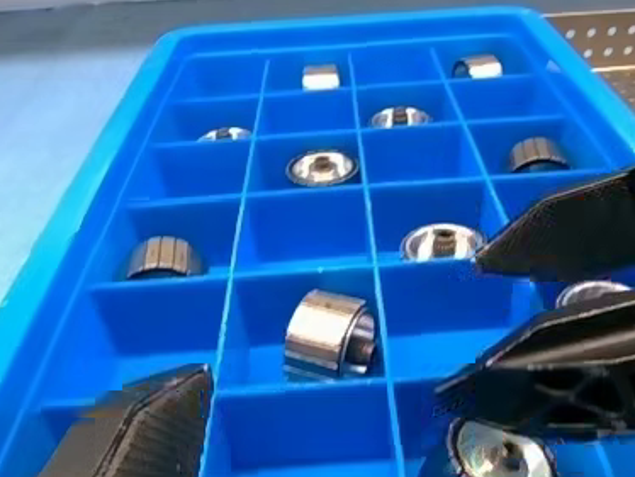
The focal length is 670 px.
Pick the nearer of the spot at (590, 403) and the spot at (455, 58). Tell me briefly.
The spot at (590, 403).
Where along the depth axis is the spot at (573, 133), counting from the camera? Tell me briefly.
Roughly 12 inches.
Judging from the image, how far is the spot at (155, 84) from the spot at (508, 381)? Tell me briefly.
About 10 inches, straight-line.
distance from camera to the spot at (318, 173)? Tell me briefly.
Roughly 12 inches.
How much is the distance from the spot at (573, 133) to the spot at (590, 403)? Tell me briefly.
Around 8 inches.
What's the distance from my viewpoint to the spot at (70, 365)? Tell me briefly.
8 inches from the camera.
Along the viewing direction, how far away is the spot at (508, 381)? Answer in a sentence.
The depth is 5 inches.
